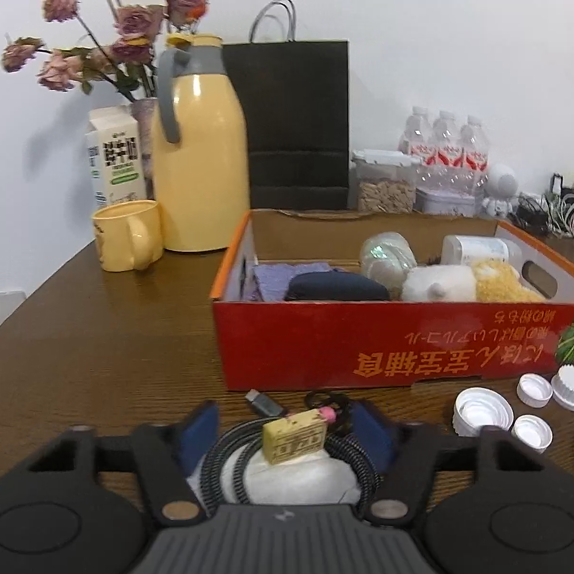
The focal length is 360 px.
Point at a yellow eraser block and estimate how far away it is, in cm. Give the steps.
Pixel: (300, 433)
Opposite edges: (262, 446), (326, 426)
Size in pixels = sqrt((326 - 262)**2 + (446 - 426)**2) = 67 px
True size ~ 3.4 cm
Depth = focal length * true size / size in pixels = 360 * 3.4 / 67 = 18.3 cm
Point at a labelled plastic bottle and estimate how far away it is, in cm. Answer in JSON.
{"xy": [475, 143], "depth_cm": 59.8}
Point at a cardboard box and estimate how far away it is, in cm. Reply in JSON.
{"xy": [282, 345], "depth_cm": 21.4}
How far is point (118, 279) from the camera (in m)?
0.41
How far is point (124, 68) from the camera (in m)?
0.45
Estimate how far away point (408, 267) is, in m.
0.32
